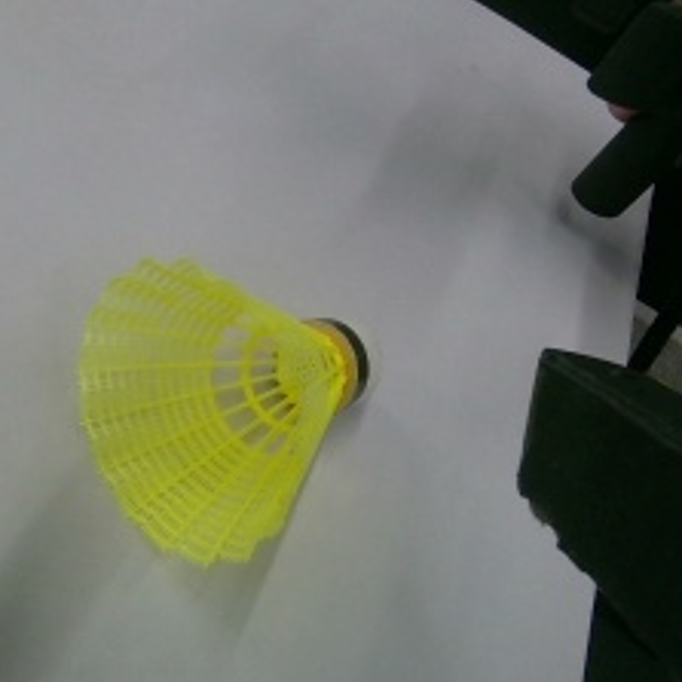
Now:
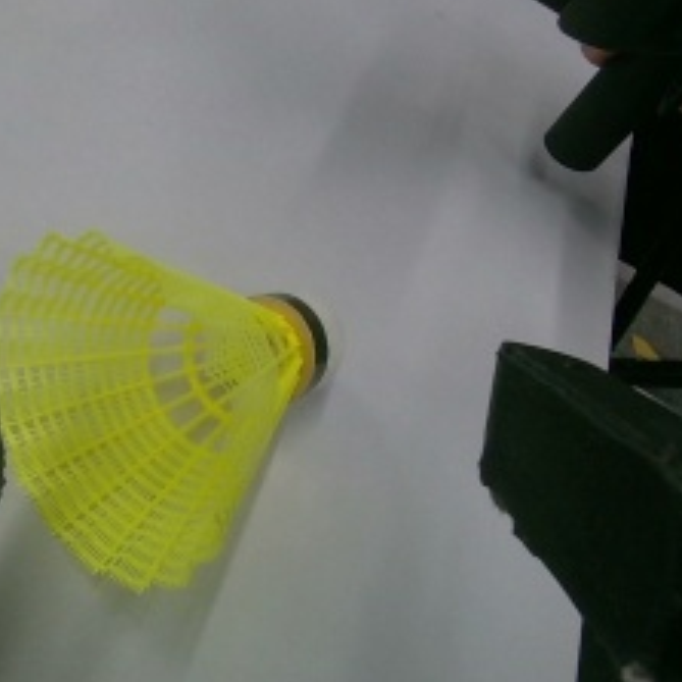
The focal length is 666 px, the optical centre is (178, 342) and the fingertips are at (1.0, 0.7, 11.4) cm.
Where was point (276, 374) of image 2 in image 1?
[325, 388]
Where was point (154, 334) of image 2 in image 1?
[217, 349]
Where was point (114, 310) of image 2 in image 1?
[186, 326]
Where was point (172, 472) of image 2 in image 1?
[229, 469]
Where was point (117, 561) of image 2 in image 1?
[184, 540]
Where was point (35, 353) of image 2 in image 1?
[116, 360]
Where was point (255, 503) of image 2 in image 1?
[298, 501]
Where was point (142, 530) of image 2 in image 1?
[204, 516]
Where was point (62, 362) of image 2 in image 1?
[138, 369]
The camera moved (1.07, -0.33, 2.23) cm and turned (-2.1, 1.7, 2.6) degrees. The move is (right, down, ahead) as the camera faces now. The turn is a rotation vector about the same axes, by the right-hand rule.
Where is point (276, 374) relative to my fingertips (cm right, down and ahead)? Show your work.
Match in image 1: (325, 388)
Lens distortion: small
Without the rotation = (325, 388) rotated by (2.1, -1.7, -2.6) degrees = (306, 357)
Shift in x = 306 − 276 = 30 px
Pixels from centre = 306 − 178 = 128 px
Depth = (focal length × move right − pixels from centre × move ahead) ÷ shift = (666 × 1.07 − 128 × 2.23) ÷ 30 = (712.62 − 285.44) ÷ 30 = 427.18 ÷ 30 = 14.2 cm
Right of the camera = (x − centre x) × depth ÷ focal length = (276 − 178) × 14.2 ÷ 666 = 2.1 cm
Down from the camera = (y − centre y) × depth ÷ focal length = (374 − 342) × 14.2 ÷ 666 = 0.7 cm
Offset = (right, down, depth) − fingertips = (2.1, 0.7, 14.2) − (1.0, 0.7, 11.4) = (1.1, 0.0, 2.8) cm
Between the fingers? no
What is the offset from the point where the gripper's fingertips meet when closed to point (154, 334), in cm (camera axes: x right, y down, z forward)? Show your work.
Match in image 1: (217, 349)
Lens distortion: small
Without the rotation = (217, 349) rotated by (2.1, -1.7, -2.6) degrees = (197, 323)
Shift in x = 197 − 154 = 43 px
Pixels from centre = 197 − 178 = 19 px
Depth = (focal length × move right − pixels from centre × move ahead) ÷ shift = (666 × 1.07 − 19 × 2.23) ÷ 43 = (712.62 − 42.37) ÷ 43 = 670.25 ÷ 43 = 15.6 cm
Right of the camera = (x − centre x) × depth ÷ focal length = (154 − 178) × 15.6 ÷ 666 = -0.6 cm
Down from the camera = (y − centre y) × depth ÷ focal length = (334 − 342) × 15.6 ÷ 666 = -0.2 cm
Offset = (right, down, depth) − fingertips = (-0.6, -0.2, 15.6) − (1.0, 0.7, 11.4) = (-1.6, -0.9, 4.2) cm
Between the fingers? no
